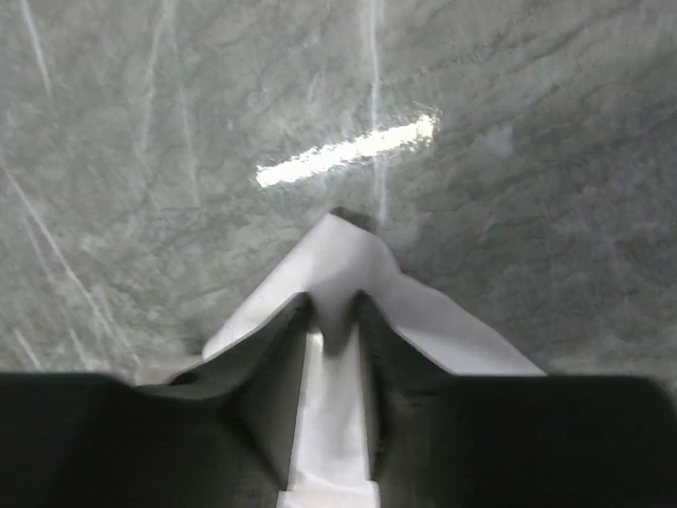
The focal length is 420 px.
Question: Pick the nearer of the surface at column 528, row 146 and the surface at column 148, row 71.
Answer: the surface at column 528, row 146

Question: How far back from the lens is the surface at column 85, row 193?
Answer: 7.6 inches

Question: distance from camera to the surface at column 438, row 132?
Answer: 4.7 inches

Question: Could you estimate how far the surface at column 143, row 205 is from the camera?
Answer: 7.0 inches

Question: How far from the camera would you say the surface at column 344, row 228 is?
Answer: 5.5 inches

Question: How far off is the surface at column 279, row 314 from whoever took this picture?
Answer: 4.8 inches

